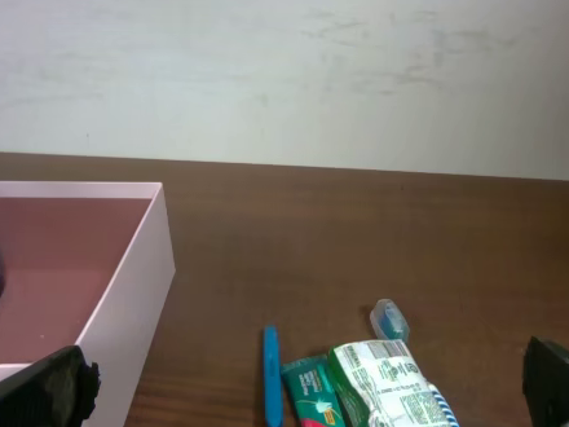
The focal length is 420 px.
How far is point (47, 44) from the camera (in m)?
0.565
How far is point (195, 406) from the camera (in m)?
0.274
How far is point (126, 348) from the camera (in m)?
0.265
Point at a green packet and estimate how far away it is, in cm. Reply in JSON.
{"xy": [307, 379], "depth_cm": 28.0}
